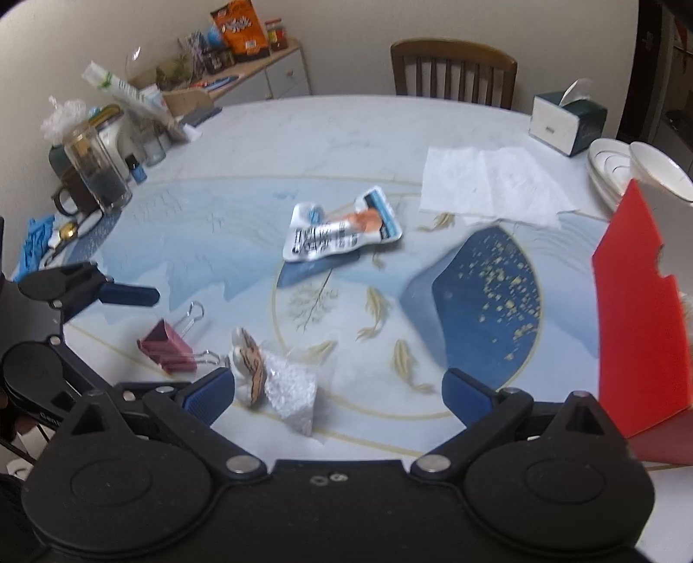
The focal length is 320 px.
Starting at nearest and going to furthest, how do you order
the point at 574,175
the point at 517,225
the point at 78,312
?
the point at 78,312 → the point at 517,225 → the point at 574,175

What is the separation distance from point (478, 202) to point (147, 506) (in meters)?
0.378

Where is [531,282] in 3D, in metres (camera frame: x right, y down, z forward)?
(0.180, -0.013, 0.266)

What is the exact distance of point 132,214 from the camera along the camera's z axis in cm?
44.9

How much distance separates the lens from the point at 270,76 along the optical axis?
34.93 inches

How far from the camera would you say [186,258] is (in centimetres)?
35.3

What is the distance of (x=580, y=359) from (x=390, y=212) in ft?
0.744

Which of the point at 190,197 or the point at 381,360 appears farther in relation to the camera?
the point at 190,197

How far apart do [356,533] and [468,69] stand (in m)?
1.284

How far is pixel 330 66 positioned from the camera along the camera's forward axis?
1.057 m

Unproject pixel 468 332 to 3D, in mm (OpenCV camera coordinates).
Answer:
(106, 30, 248)

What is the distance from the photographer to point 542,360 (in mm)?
222

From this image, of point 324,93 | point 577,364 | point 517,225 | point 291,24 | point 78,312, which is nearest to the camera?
point 78,312

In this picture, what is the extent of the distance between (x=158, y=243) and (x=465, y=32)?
116.5cm

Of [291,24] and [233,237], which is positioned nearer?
[233,237]

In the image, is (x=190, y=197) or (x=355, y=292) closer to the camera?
(x=355, y=292)

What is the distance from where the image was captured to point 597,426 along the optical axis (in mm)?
60

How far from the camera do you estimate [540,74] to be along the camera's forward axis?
2.607 feet

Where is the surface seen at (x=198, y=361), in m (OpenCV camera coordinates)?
(-0.126, 0.059, 0.267)

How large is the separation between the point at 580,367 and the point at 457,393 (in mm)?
182

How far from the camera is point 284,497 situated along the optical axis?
0.047 meters

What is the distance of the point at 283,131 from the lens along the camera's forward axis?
51.5 cm

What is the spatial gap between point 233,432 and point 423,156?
400 mm
